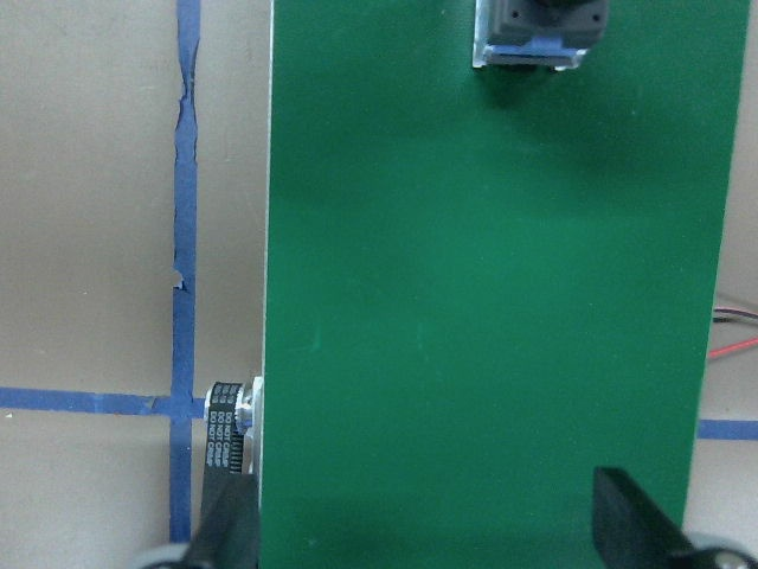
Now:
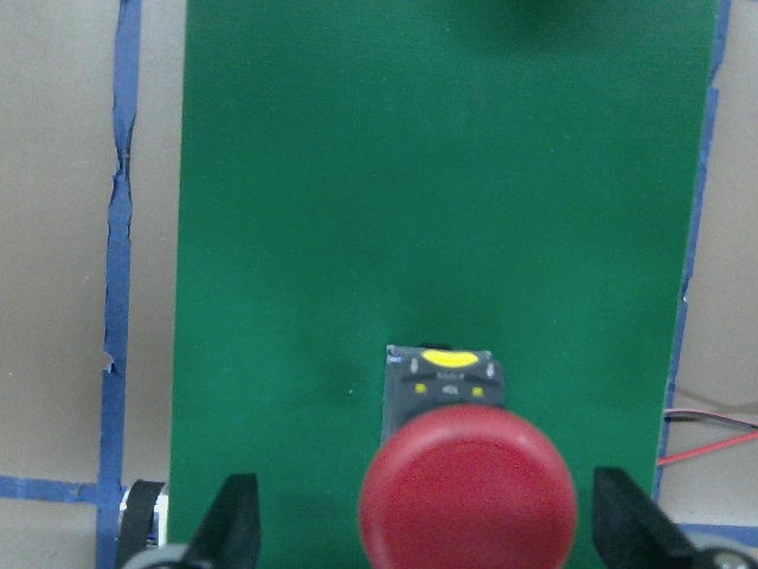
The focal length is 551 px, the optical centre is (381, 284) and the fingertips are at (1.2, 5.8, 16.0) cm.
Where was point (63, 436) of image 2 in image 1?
[136, 352]
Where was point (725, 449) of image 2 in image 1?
out of view
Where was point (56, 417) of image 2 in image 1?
[129, 334]
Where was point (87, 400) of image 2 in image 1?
[158, 316]
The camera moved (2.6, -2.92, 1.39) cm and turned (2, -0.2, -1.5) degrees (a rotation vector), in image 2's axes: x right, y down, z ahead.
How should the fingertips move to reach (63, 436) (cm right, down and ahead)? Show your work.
Match in image 1: (136, 352)
Lens distortion: small
Without the rotation = (136, 352) rotated by (-2, 0.2, 1.5) degrees = (135, 365)
Disparity in x = 135 − 63 = 72 px
Pixels from centre = 135 − 381 = -246 px
Depth = (focal length × move right − pixels from centre × move ahead) ÷ disparity = (551 × 2.6 − (-246) × 1.39) ÷ 72 = (1432.6 − (-341.94)) ÷ 72 = 1774.54 ÷ 72 = 24.6 cm
Right of the camera = (x − centre x) × depth ÷ focal length = (63 − 381) × 24.6 ÷ 551 = -14.2 cm
Down from the camera = (y − centre y) × depth ÷ focal length = (436 − 284) × 24.6 ÷ 551 = 6.8 cm
From the fingertips = (right, down, depth) − fingertips = (-14.2, 6.8, 24.6) − (1.2, 5.8, 16.0) = (-15.4, 1.0, 8.6) cm
Is that point where the fingertips would close? no
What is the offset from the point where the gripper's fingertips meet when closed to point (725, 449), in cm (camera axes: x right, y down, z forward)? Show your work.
Match in image 1: out of view, so can't triangulate
Estimated depth ≈ 24.2 cm
Right of the camera = (x − centre x) × depth ÷ focal length = (725 − 381) × 24.2 ÷ 551 = 15.1 cm
Down from the camera = (y − centre y) × depth ÷ focal length = (449 − 284) × 24.2 ÷ 551 = 7.2 cm
From the fingertips = (right, down, depth) − fingertips = (15.1, 7.2, 24.2) − (1.2, 5.8, 16.0) = (13.9, 1.4, 8.2) cm
Is that point where the fingertips would close? no
